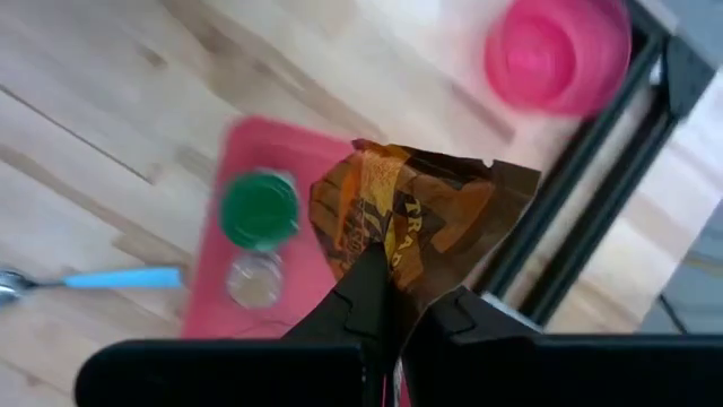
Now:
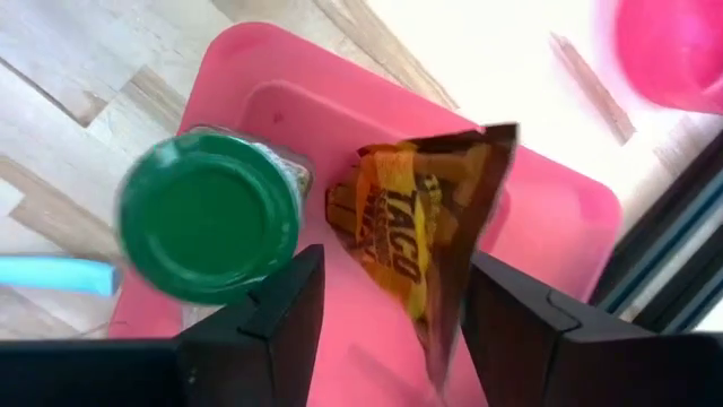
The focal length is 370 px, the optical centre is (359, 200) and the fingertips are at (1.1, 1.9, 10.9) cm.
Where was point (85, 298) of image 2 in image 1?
[162, 292]
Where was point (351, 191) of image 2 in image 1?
[337, 191]
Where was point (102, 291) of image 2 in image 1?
[173, 285]
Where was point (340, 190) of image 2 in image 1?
[327, 187]
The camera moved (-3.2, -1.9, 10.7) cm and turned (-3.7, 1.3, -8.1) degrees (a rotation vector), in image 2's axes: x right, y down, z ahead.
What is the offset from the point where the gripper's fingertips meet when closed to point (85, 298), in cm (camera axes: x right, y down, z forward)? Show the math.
Match in image 1: (162, 292)
Lens distortion: small
With the camera's turn undone = (162, 292) rotated by (3.7, -1.3, 8.1) degrees = (144, 239)
Parallax in x = 144 - 85 = 59 px
Pixels from centre = 144 - 359 = -215 px
Depth = (focal length * move right - pixels from centre * move ahead) / parallax = (370 * (-3.2) - (-215) * 10.7) / 59 = (-1184 - (-2300.5)) / 59 = 1116.5 / 59 = 18.9 cm
Right of the camera ≈ -14.2 cm
Down from the camera ≈ 5.1 cm
From the fingertips = (right, down, depth) - fingertips = (-14.2, 5.1, 18.9) - (1.1, 1.9, 10.9) = (-15.3, 3.2, 8.0) cm
If I closed now, would that point be between the fingertips? no
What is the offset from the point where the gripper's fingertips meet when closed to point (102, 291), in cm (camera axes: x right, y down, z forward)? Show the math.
Match in image 1: (173, 285)
Lens distortion: small
With the camera's turn undone = (173, 285) rotated by (3.7, -1.3, 8.1) degrees = (156, 234)
Parallax in y = 234 - 291 = -57 px
Pixels from centre = 234 - 200 = 34 px
Depth = (focal length * move down - pixels from centre * move ahead) / parallax = (370 * (-1.9) - 34 * 10.7) / (-57) = (-703 - 363.8) / (-57) = -1066.8 / (-57) = 18.7 cm
Right of the camera ≈ -13.2 cm
Down from the camera ≈ 4.7 cm
From the fingertips = (right, down, depth) - fingertips = (-13.2, 4.7, 18.7) - (1.1, 1.9, 10.9) = (-14.3, 2.8, 7.8) cm
If I closed now, would that point be between the fingertips? no
